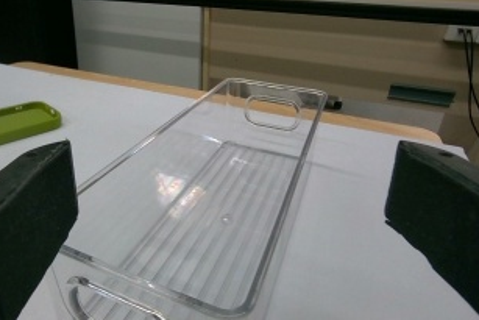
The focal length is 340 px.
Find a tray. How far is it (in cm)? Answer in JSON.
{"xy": [172, 250], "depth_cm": 22.7}
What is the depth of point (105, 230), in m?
0.195
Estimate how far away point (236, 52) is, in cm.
153.4
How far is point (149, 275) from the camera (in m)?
0.208
